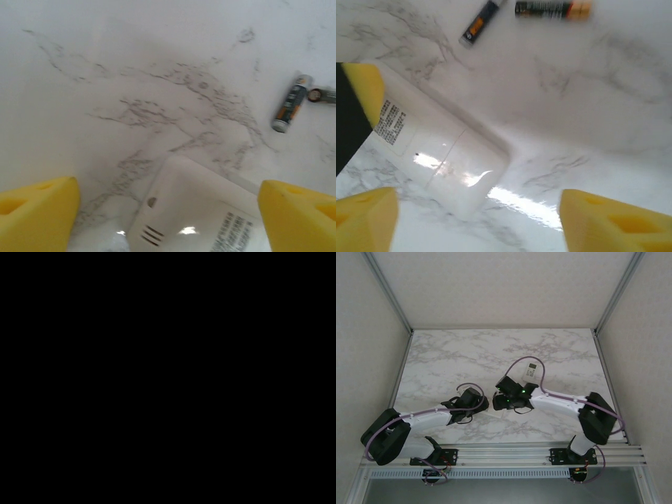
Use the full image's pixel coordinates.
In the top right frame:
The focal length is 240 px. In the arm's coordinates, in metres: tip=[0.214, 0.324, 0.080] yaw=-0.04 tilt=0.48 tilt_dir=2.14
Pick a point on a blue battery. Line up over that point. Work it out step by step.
Blue battery: at (483, 17)
Going straight down, the gripper lands at: (509, 157)
Error right in the image ≈ -0.016 m
Error up in the image ≈ 0.090 m
Image right, in the arm's axes = (cos(yaw), sin(yaw)) = (cos(-0.04), sin(-0.04)) = (0.999, -0.040)
Image up, in the arm's axes = (-sin(yaw), cos(yaw)) = (0.040, 0.999)
Move = error right · image right + error up · image up = -0.016 · (0.999, -0.040) + 0.090 · (0.040, 0.999) = (-0.012, 0.091) m
New position = tip + move = (0.214, 0.324) + (-0.012, 0.091) = (0.202, 0.415) m
Length of the move = √((-0.012)² + 0.091²) = 0.092 m
Lined up to begin with (within 0.02 m)? 0.092 ≥ 0.02, so no
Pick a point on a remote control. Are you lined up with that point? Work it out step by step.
Remote control: at (440, 155)
Going straight down, the gripper lands at: (509, 157)
Error right in the image ≈ -0.042 m
Error up in the image ≈ 0.002 m
Image right, in the arm's axes = (cos(yaw), sin(yaw)) = (cos(-0.04), sin(-0.04)) = (0.999, -0.040)
Image up, in the arm's axes = (-sin(yaw), cos(yaw)) = (0.040, 0.999)
Move = error right · image right + error up · image up = -0.042 · (0.999, -0.040) + 0.002 · (0.040, 0.999) = (-0.042, 0.004) m
New position = tip + move = (0.214, 0.324) + (-0.042, 0.004) = (0.172, 0.328) m
Length of the move = √((-0.042)² + 0.004²) = 0.042 m
Lined up (within 0.02 m)? 0.042 ≥ 0.02, so no
